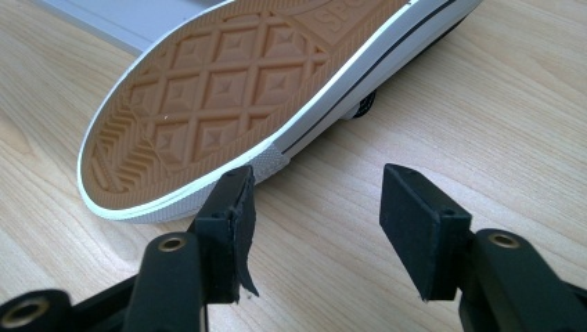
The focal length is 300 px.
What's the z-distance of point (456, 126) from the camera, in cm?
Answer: 18 cm.
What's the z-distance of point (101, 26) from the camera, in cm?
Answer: 22 cm.
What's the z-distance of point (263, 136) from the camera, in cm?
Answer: 12 cm.
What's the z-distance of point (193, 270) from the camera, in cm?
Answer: 6 cm.
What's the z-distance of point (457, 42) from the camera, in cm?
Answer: 20 cm.
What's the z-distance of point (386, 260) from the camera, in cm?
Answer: 15 cm.
